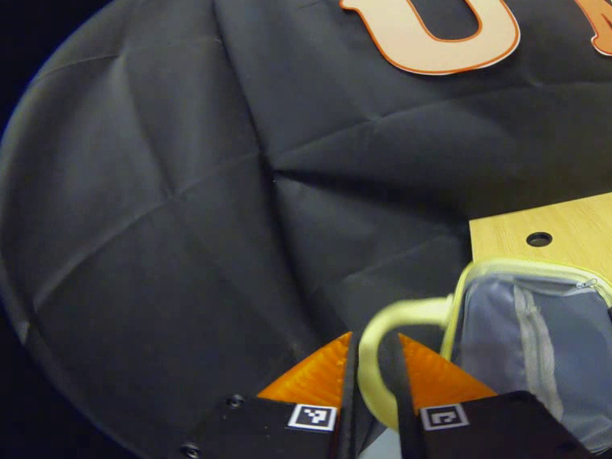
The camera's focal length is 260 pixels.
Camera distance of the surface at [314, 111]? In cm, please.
~53.6 cm.
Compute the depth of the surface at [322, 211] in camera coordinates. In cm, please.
~60.6 cm.
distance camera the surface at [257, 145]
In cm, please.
~57.8 cm.
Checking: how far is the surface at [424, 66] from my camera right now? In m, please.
~0.393 m.
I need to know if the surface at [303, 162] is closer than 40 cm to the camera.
No.
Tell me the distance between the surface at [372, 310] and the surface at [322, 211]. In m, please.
~0.299 m.
